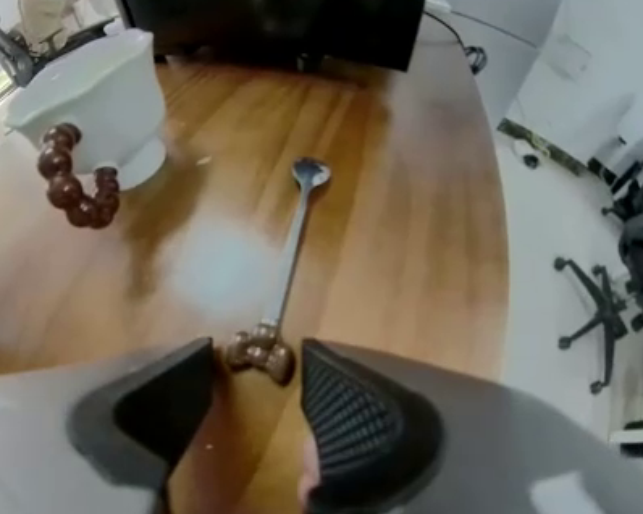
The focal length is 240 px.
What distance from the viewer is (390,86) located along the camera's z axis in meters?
0.219

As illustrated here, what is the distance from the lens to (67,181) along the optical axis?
0.196 feet

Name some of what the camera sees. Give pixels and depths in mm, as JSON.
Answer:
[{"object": "worktop", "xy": [412, 223], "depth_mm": 148}, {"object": "spoon", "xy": [289, 257], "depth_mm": 127}, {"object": "cup", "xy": [94, 110], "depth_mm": 69}]

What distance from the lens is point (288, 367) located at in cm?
10.5

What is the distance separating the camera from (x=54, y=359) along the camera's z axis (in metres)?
0.082

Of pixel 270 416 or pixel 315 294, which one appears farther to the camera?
pixel 315 294

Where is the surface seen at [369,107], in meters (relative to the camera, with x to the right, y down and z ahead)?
(0.048, -0.130, 0.197)

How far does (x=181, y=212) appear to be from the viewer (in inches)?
5.19

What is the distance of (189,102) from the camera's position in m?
0.183

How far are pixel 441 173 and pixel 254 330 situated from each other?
163mm

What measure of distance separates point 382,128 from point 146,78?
17.4 centimetres

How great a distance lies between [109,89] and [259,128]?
117 millimetres

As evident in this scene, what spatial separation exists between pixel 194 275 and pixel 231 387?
59 millimetres

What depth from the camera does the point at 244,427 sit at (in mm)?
93

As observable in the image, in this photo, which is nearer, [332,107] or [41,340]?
[41,340]

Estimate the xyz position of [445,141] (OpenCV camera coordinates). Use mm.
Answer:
(107, -91, 188)

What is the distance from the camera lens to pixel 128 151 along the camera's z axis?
10.5cm

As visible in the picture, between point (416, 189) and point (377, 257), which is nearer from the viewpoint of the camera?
point (377, 257)
